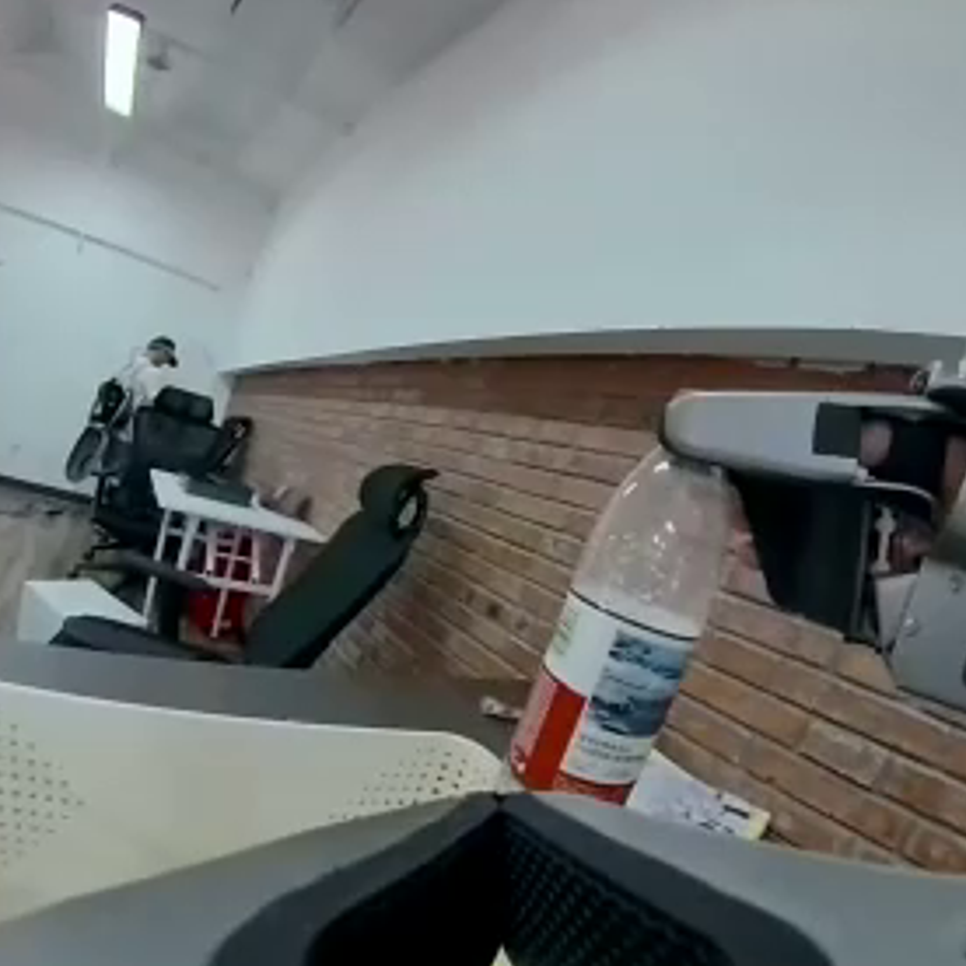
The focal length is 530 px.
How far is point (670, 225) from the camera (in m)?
0.837
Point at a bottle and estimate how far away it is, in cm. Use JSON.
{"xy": [649, 572], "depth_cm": 21.5}
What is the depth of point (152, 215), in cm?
360.8
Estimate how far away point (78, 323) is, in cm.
352.5
